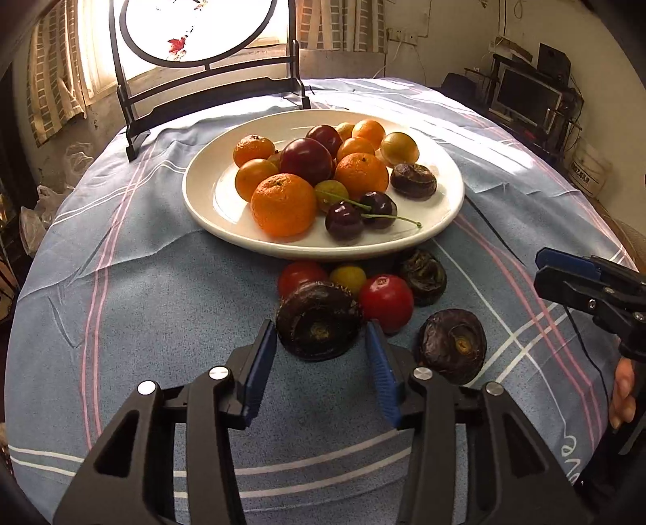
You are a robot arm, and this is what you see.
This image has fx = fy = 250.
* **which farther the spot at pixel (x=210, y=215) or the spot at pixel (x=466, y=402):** the spot at pixel (x=210, y=215)
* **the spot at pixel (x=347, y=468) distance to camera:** 9cm
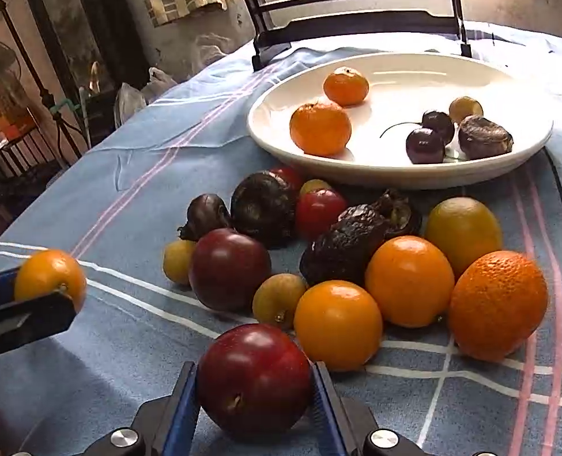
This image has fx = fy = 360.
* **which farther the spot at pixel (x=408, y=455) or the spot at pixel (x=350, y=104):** the spot at pixel (x=350, y=104)
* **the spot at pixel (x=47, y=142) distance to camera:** 217cm
